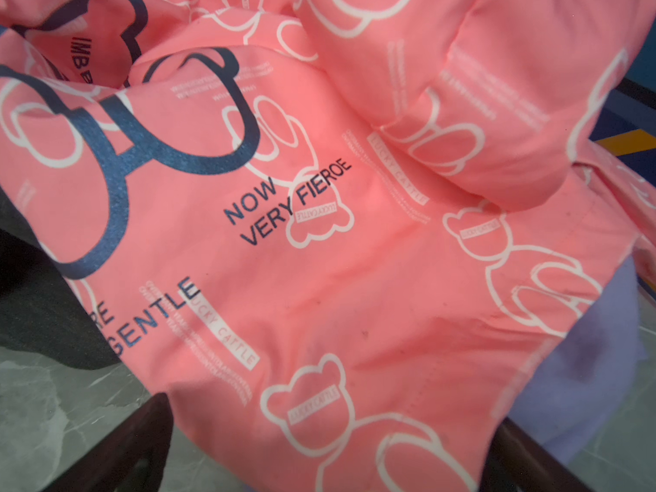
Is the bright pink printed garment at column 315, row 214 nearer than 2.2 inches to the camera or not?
No.
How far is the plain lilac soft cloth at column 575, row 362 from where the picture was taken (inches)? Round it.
It's roughly 5 inches from the lens.
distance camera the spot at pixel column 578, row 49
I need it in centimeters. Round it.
Close to 8 centimeters.
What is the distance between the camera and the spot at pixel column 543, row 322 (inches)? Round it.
I'd say 5 inches.
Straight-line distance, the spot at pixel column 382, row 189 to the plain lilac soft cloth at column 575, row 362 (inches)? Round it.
I'd say 4 inches.
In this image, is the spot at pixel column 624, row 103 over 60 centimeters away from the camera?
No.
